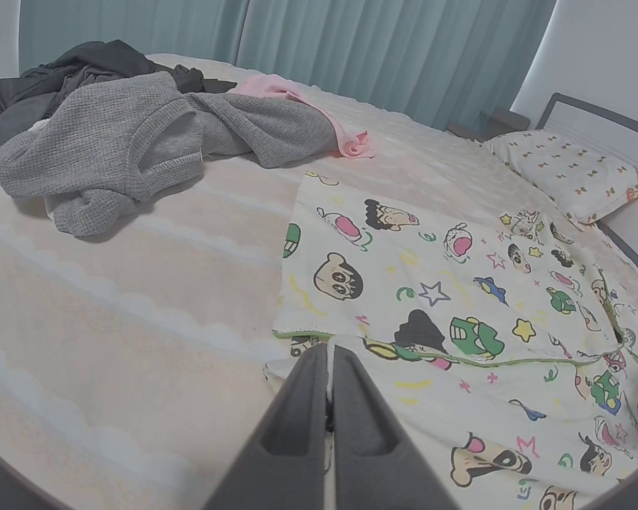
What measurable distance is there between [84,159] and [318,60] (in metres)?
1.351

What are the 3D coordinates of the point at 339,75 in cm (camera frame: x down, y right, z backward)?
(-92.9, 10.2, -119.9)

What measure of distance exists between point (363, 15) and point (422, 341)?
4.909ft

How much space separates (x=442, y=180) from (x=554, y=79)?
1.463 metres

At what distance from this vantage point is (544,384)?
160 millimetres

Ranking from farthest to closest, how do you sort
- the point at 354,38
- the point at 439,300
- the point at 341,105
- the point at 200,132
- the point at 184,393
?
the point at 354,38, the point at 341,105, the point at 200,132, the point at 439,300, the point at 184,393

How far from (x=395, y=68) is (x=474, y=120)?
26.18 inches

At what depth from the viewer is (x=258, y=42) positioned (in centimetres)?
106.6

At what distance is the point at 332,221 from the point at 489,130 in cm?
168.6

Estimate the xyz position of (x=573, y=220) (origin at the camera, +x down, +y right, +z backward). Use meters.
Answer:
(-0.076, 0.799, -0.633)

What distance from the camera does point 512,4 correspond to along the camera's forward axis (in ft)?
2.880

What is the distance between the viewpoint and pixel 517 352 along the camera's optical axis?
7.18 inches

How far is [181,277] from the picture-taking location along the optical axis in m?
0.178

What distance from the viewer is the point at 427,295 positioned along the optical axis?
0.719 feet

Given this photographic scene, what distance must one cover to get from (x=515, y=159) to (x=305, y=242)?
1124mm

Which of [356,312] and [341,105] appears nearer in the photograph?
[356,312]

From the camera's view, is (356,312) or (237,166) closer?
(356,312)

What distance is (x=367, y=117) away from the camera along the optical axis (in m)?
0.805

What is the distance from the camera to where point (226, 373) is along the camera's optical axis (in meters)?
0.141

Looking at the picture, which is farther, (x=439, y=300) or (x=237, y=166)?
(x=237, y=166)

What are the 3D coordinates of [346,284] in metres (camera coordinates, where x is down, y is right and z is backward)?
(0.023, 0.021, -0.211)

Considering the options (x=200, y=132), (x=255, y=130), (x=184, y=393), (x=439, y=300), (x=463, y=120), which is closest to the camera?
(x=184, y=393)

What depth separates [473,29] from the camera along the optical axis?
1.025 m
